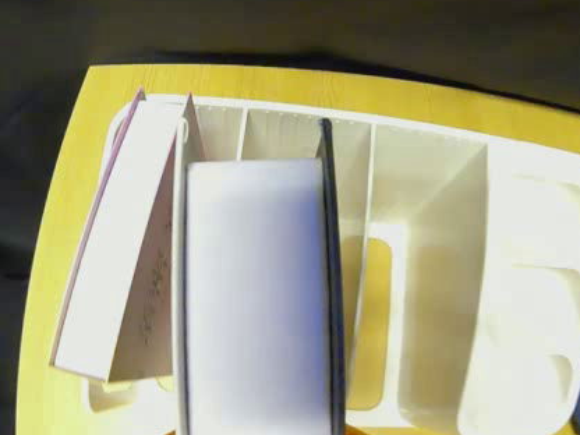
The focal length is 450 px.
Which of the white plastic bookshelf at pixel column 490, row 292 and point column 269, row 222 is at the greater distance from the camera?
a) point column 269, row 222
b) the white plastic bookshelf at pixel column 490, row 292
b) the white plastic bookshelf at pixel column 490, row 292
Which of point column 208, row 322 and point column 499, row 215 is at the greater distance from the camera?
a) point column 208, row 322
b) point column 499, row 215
b) point column 499, row 215
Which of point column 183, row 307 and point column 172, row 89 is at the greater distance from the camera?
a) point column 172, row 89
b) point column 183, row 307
a) point column 172, row 89
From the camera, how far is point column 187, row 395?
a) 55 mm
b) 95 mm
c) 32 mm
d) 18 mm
b) 95 mm
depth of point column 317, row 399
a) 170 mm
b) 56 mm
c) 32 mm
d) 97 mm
d) 97 mm
